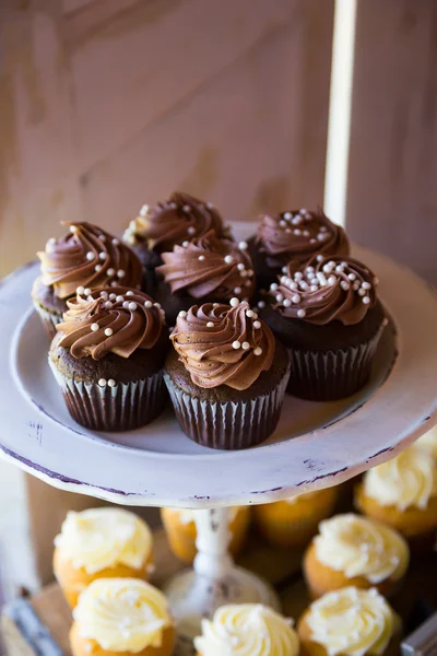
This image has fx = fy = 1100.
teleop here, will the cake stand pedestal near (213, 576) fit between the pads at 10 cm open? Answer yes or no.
yes
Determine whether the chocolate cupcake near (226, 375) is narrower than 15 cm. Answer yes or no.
yes
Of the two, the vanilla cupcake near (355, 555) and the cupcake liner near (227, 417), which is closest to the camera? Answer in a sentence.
Of the vanilla cupcake near (355, 555) and the cupcake liner near (227, 417), the one in front from the camera's view is the cupcake liner.
